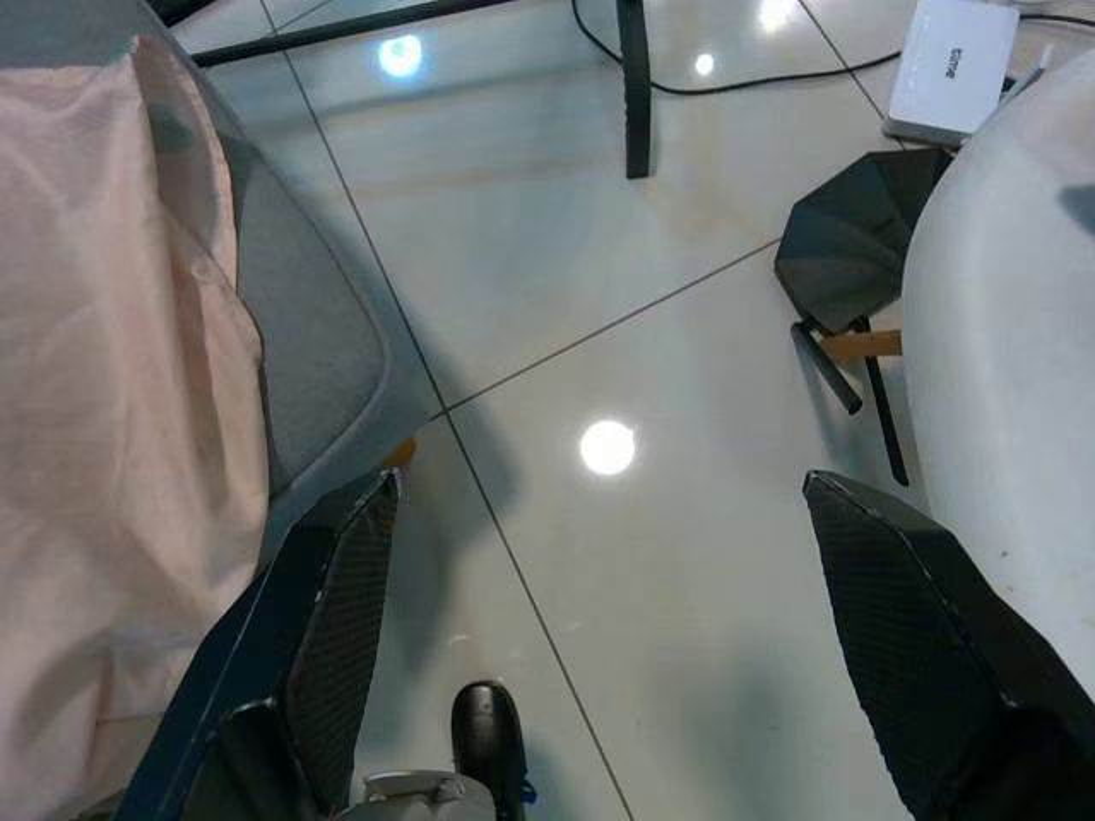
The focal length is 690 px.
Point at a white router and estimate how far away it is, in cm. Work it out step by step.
Pixel: (960, 41)
Edges: (901, 59), (1001, 83)
Size in the image = √((1001 - 901)² + (83 - 59)²) = 103 px
Actual size ≈ 10.5 cm
Depth = focal length · actual size / size in the image = 690 · 10.5 / 103 = 70.3 cm
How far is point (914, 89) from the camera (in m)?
0.76
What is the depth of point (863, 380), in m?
0.73
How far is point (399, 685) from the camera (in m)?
0.69
